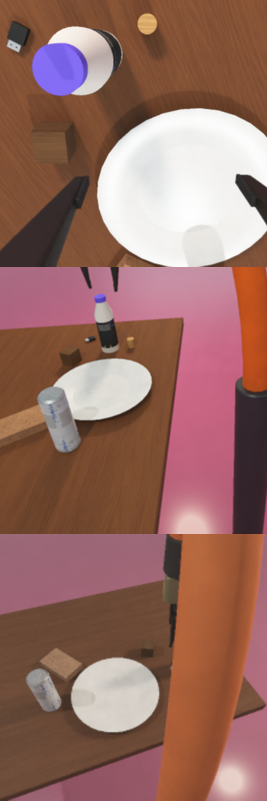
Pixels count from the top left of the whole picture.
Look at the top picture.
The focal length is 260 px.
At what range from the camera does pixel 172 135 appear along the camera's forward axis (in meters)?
0.321

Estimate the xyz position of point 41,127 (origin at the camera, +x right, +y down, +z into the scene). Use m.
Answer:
(-0.110, -0.007, 0.310)

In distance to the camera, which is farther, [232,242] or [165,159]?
[232,242]

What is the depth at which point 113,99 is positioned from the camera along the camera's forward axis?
0.319 m

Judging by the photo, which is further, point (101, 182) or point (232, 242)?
point (232, 242)

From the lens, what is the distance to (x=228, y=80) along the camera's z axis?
11.99 inches

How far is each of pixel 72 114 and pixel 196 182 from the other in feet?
0.623

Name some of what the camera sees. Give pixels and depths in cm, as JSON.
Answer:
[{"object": "bottle", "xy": [71, 65], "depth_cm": 15.0}, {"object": "cylinder", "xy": [146, 24], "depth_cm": 26.3}, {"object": "plug", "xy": [17, 36], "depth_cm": 28.8}, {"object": "plate", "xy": [187, 187], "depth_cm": 35.5}]

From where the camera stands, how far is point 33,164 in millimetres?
355

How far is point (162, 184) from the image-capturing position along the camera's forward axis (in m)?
0.354

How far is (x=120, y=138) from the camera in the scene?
1.105 ft

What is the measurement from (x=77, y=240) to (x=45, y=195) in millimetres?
91

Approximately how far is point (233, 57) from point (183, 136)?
4.34 inches

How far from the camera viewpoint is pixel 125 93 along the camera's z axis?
0.315 m

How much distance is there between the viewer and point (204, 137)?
323mm

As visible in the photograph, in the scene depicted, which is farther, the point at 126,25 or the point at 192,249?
the point at 192,249

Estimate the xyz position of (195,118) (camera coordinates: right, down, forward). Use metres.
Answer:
(0.075, -0.018, 0.306)

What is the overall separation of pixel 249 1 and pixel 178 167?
212 mm
